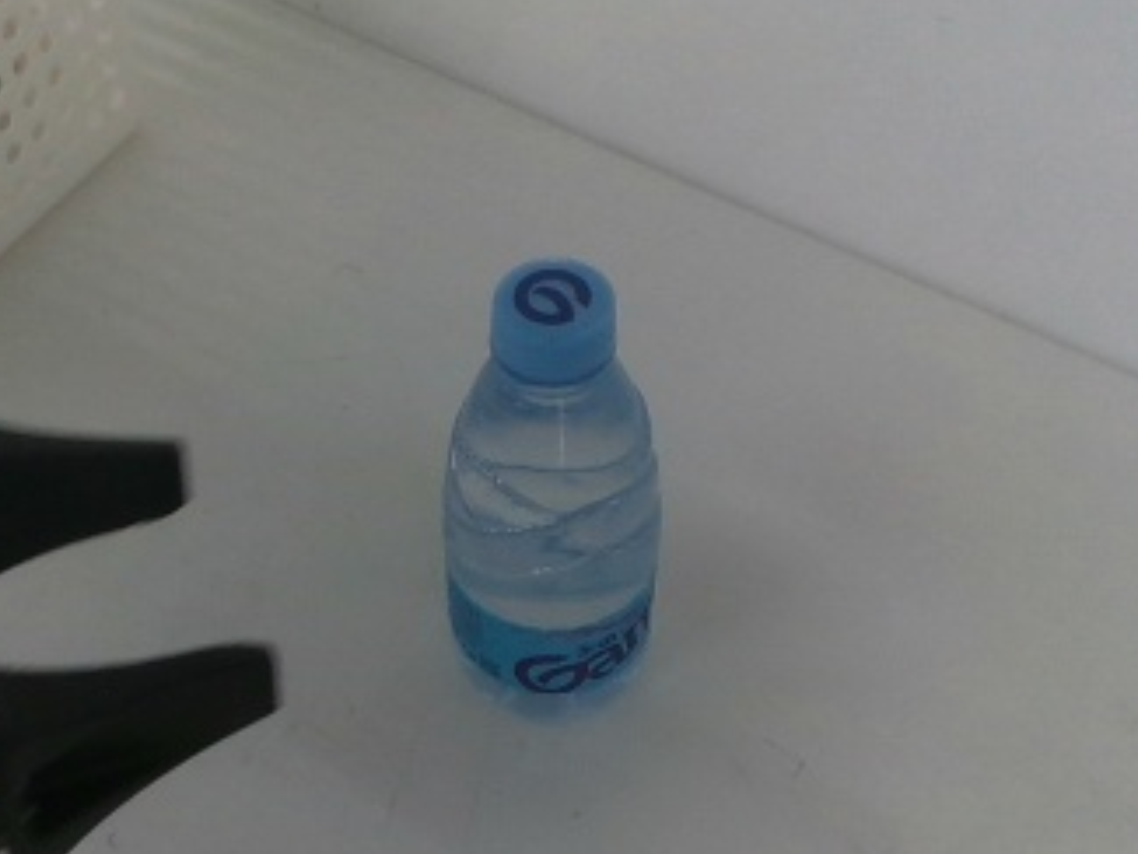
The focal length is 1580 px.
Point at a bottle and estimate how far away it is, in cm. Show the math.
Location: (551, 460)
Edge pixels: (446, 483), (656, 483)
Span in the image = 656 − 446 = 210 px
Real span ≈ 5.9 cm
Depth = focal length × real span / span in the image = 1580 × 5.9 / 210 = 44.4 cm
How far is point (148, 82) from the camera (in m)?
0.722
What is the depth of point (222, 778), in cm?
51.1
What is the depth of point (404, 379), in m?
0.607
